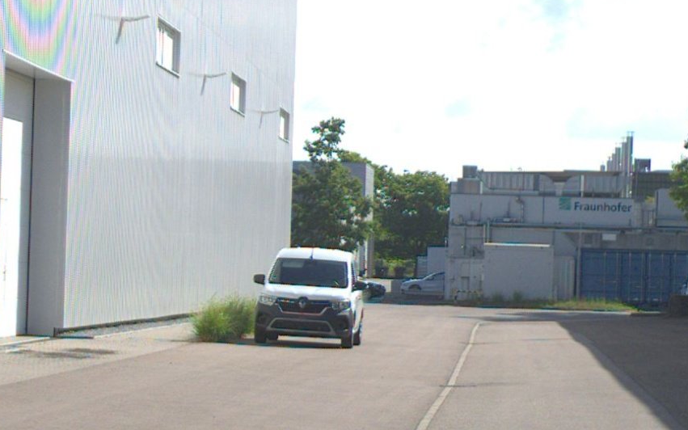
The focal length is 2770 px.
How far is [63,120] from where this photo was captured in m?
47.8

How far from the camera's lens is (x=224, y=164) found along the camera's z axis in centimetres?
6764

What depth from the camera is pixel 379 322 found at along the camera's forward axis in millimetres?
50878

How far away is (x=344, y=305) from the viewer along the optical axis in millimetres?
50139

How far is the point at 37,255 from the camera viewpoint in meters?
45.8

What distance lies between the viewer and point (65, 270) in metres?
47.7

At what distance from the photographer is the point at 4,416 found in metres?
24.4

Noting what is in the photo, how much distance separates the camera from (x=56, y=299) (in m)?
47.7
